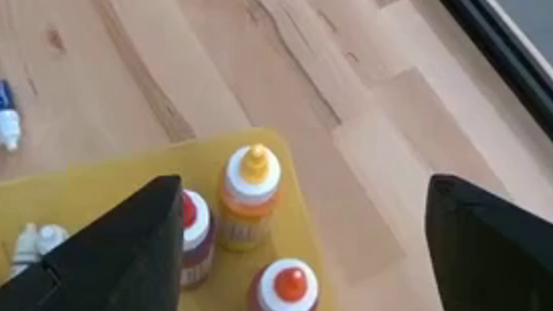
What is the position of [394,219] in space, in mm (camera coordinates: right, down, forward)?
(77, 41, 437)

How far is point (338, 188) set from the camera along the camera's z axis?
0.44 m

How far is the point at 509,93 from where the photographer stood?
486mm

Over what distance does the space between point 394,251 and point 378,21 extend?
0.18 meters

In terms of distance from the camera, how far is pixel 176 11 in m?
0.48

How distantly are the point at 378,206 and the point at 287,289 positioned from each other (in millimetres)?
145

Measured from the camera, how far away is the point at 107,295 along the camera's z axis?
6.7 centimetres

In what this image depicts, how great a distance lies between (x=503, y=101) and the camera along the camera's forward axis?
48.2 cm

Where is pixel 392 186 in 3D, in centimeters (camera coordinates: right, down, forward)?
(7.7, 2.0, 44.6)

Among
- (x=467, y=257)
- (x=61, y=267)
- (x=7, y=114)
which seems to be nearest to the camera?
(x=61, y=267)

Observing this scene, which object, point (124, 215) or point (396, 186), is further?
point (396, 186)

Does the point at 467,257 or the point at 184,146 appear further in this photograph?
the point at 184,146

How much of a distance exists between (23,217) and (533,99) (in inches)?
14.08

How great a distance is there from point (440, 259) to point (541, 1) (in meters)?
1.69

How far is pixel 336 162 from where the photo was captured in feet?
1.47

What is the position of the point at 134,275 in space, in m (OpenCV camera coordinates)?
(-0.016, 0.013, 0.074)

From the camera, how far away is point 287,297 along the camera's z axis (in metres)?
0.31

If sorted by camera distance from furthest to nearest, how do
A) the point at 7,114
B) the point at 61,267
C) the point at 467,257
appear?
the point at 7,114
the point at 467,257
the point at 61,267

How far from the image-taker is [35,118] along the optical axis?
0.43 m

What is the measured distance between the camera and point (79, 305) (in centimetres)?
6.5

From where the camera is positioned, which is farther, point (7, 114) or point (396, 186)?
point (396, 186)

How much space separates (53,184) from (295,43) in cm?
19.6

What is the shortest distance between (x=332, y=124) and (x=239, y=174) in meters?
0.14
